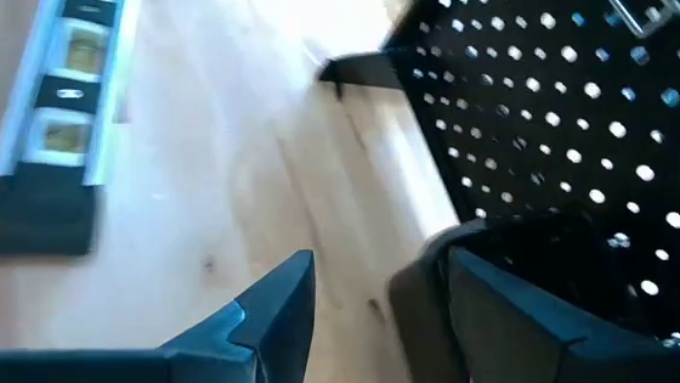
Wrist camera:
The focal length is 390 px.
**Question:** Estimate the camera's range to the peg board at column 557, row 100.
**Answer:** Approximately 223mm.

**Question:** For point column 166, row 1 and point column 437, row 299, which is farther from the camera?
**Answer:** The farther one is point column 166, row 1.

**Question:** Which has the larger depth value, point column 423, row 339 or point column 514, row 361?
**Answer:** Point column 423, row 339 is the more distant one.

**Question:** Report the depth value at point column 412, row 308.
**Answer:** Maybe 164mm.

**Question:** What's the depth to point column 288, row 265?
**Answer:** Roughly 93mm.

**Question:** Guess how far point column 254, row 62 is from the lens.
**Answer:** Maybe 292mm.

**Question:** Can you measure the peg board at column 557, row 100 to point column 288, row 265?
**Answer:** About 202mm apart.

